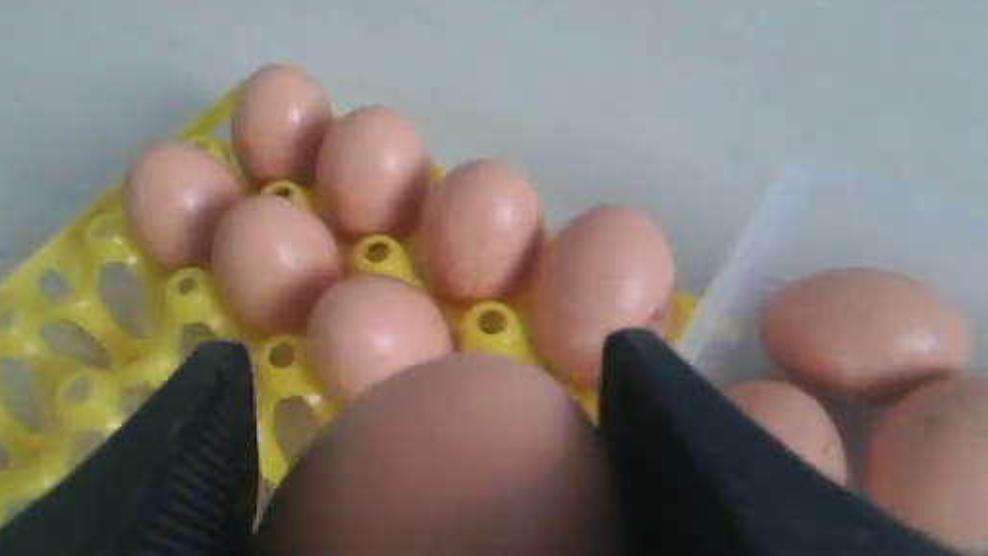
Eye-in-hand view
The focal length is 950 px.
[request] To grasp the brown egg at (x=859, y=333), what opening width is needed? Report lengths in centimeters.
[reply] About 4.0 cm.
